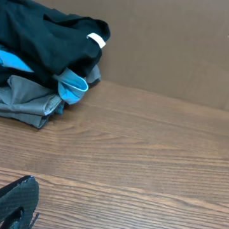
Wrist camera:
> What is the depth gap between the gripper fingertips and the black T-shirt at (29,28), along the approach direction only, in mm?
260 mm from the fingertips.
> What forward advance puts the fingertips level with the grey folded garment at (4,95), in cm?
Still 24.0 cm.
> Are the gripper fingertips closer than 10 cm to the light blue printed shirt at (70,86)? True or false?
false
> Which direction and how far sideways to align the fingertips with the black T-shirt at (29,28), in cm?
Roughly 16.1 cm to the left.
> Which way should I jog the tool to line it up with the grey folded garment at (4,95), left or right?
Hmm, left.
